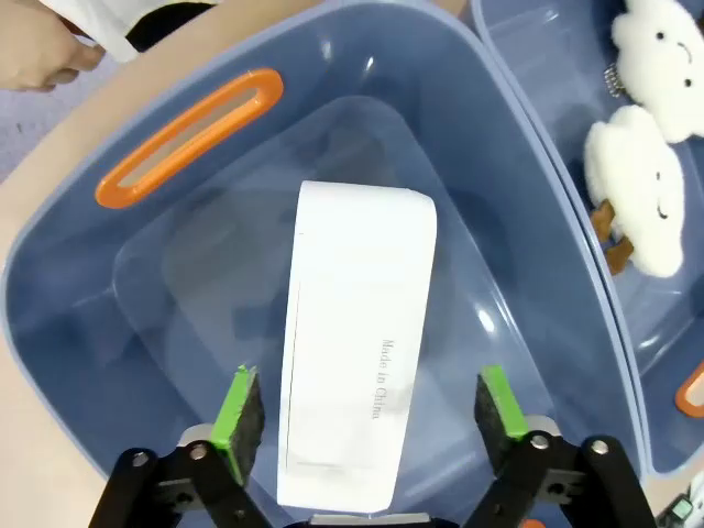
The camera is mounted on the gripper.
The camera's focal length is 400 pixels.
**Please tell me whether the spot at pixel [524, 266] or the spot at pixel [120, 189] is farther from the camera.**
spot at pixel [524, 266]

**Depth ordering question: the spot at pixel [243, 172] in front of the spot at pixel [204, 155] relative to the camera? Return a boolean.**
False

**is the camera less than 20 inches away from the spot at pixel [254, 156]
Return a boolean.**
True

